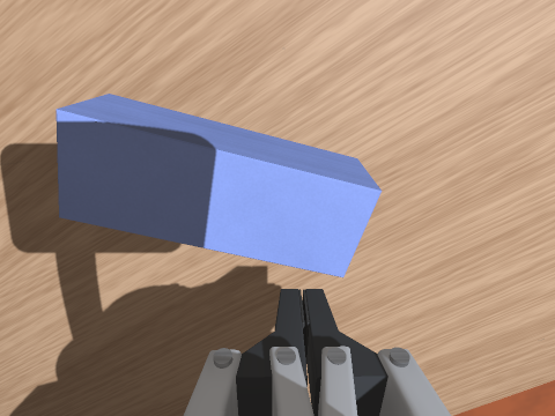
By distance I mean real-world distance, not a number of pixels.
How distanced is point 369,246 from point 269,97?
7.5 cm

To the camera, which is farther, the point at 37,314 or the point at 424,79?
the point at 37,314

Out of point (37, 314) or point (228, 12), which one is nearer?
point (228, 12)

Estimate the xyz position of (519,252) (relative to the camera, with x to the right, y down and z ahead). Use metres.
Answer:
(0.107, 0.020, 0.146)

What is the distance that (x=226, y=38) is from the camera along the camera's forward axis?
10.7cm

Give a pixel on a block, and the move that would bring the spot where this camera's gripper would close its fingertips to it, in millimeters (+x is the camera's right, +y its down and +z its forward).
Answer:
[211, 185], offset (-27, -40, -13)

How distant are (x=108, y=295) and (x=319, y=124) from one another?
0.403 feet

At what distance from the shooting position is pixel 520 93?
11.6 centimetres

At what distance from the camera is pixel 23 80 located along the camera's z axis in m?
0.112

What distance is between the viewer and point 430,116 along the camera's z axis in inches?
4.68

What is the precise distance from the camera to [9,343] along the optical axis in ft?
0.546

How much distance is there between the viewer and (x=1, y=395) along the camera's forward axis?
0.604 feet

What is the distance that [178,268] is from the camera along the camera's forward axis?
14.7cm

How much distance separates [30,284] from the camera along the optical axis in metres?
0.150

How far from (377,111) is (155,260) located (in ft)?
0.361

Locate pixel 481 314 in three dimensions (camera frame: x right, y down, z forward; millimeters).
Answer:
(100, 53, 162)

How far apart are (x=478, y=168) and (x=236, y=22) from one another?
0.104m
